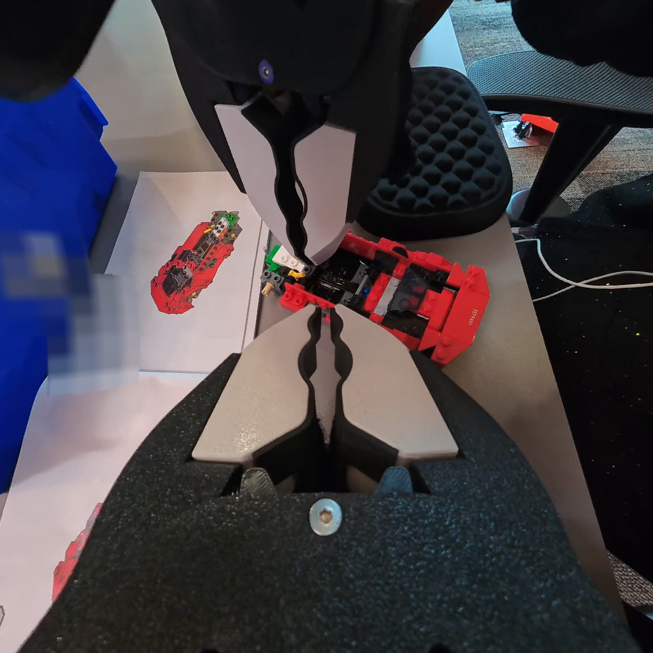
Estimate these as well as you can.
[INFO] further back: the smooth grey table seen at (x=501, y=406) or point (x=482, y=126): point (x=482, y=126)
[INFO] the white paper instruction booklet seen at (x=198, y=335) depth: 19.0 cm
[INFO] measured distance the white paper instruction booklet seen at (x=198, y=335) to the smooth grey table seen at (x=501, y=406): 19.9 cm
[INFO] measured depth of the blue plastic bin seen at (x=42, y=198): 18.3 cm
[INFO] farther from viewpoint point (x=631, y=335) vs point (x=607, y=17): point (x=631, y=335)
[INFO] camera-to-point (x=401, y=384) distance: 8.3 cm
